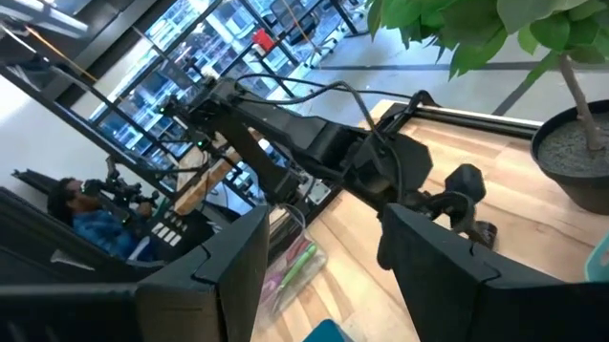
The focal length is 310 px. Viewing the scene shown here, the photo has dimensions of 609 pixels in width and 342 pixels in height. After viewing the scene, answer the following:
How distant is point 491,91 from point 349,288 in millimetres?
1906

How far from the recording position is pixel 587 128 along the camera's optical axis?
344mm

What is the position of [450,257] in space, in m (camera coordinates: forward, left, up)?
(0.069, -0.032, -0.019)

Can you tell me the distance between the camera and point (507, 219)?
1.499ft

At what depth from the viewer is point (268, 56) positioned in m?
4.579

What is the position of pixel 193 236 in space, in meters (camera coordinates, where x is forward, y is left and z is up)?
(1.848, 0.661, -0.390)

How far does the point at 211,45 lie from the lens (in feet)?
14.562

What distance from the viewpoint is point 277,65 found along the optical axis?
4.655 m

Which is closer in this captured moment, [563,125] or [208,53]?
[563,125]

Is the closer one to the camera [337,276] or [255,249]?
[255,249]

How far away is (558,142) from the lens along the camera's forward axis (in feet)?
1.274

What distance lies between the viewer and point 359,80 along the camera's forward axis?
3.487 metres

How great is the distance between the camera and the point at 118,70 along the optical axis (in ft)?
14.296

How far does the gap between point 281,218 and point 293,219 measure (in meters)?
0.050

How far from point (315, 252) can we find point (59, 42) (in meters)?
5.159

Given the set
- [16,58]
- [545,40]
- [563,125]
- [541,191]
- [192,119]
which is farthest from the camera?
[16,58]

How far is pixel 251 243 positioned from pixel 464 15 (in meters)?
0.216

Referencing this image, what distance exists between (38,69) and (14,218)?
1840mm

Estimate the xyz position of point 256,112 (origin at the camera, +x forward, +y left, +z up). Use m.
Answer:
(0.465, 0.072, 0.088)

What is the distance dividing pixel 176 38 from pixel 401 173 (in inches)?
191.06

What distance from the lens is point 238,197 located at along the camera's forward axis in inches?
114.42

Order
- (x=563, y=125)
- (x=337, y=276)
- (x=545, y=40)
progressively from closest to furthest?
(x=545, y=40) < (x=563, y=125) < (x=337, y=276)

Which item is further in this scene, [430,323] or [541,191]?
[541,191]
